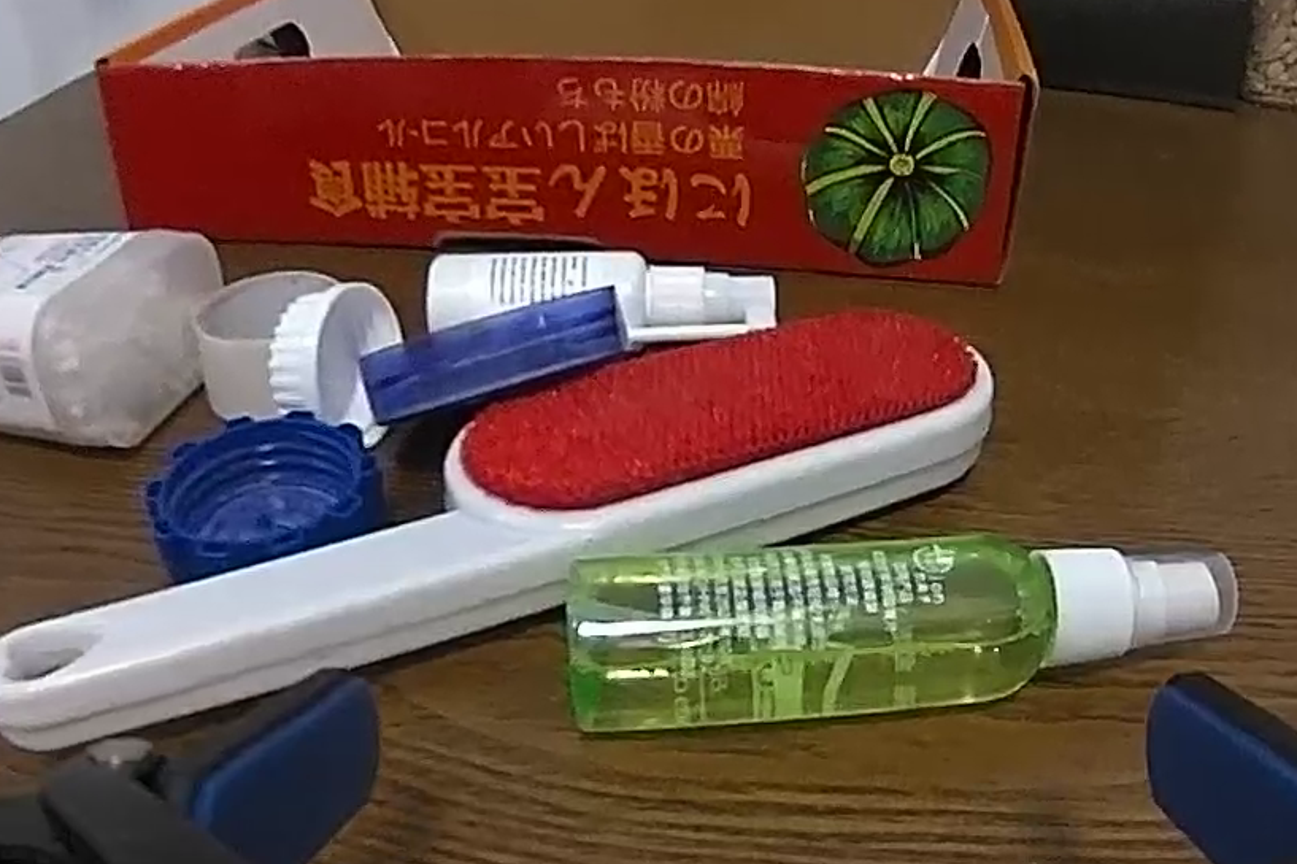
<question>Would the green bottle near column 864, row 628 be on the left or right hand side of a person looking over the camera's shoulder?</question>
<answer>right</answer>
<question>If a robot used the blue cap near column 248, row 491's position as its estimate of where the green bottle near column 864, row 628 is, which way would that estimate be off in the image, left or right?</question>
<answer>left</answer>
